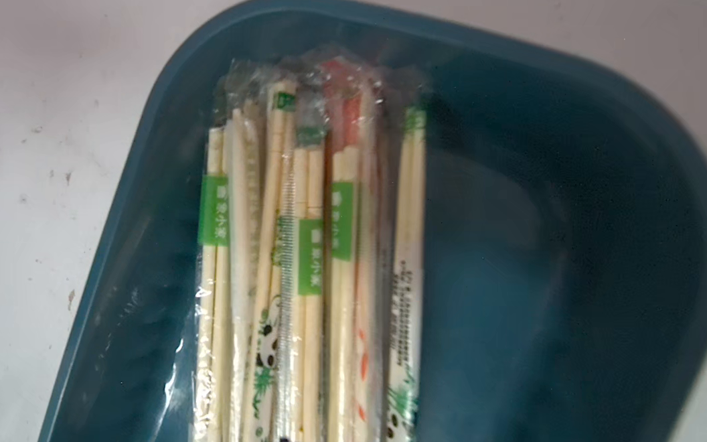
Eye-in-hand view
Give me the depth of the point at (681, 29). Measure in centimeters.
around 18.8 centimeters

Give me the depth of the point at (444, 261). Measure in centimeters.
around 19.6 centimeters

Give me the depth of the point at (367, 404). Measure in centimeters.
around 18.1 centimeters

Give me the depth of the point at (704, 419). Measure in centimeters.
around 18.6 centimeters

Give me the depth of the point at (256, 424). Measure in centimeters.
around 18.3 centimeters

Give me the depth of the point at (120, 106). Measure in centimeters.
around 21.8 centimeters

